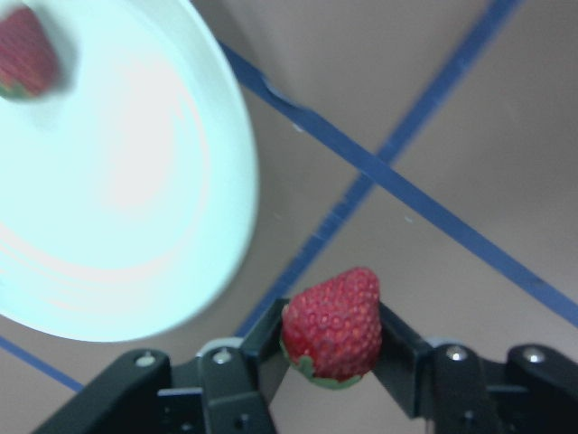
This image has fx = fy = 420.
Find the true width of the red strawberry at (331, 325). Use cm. Roughly 3.0 centimeters
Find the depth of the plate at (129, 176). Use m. Roughly 0.211 meters
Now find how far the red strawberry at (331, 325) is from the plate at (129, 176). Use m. Roughly 0.139 meters
